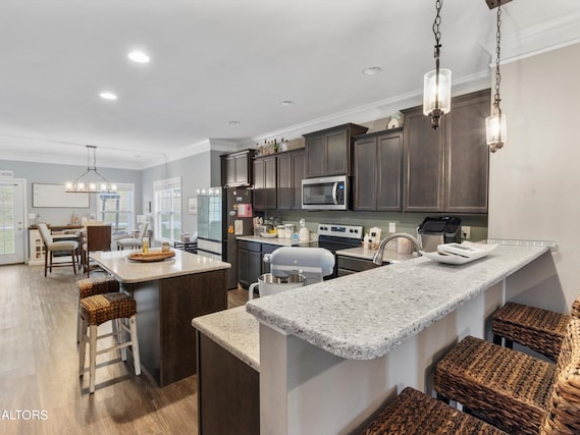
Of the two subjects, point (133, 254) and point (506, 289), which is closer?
point (506, 289)

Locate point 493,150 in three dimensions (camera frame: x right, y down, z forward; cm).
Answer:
(124, -41, 190)

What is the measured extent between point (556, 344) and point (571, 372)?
144 centimetres

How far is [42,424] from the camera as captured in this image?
6.27 feet

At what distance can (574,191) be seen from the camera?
2.03 metres

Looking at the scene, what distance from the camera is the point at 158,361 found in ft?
7.69

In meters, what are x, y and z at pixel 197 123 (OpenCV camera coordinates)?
(-1.37, -1.38, 4.49)

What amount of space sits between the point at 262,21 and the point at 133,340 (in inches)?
101

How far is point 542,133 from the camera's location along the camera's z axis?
2147 millimetres

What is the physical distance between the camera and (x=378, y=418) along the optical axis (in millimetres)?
1000

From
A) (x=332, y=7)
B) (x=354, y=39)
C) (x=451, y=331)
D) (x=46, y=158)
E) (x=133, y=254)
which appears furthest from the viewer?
(x=46, y=158)

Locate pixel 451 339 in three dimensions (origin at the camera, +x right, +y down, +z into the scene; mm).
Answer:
(801, 609, 1547)

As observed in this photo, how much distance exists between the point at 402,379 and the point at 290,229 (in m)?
3.63

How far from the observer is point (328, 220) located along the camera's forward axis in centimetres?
445

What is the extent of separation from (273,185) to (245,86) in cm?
192

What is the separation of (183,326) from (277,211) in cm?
308

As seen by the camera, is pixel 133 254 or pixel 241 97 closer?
pixel 133 254

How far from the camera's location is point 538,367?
132 cm

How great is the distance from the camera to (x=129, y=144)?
5889 millimetres

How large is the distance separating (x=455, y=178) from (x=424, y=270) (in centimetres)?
183

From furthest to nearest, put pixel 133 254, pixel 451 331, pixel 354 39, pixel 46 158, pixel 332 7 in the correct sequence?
pixel 46 158
pixel 133 254
pixel 354 39
pixel 332 7
pixel 451 331

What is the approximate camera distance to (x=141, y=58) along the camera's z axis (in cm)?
251

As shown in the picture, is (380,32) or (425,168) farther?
(425,168)
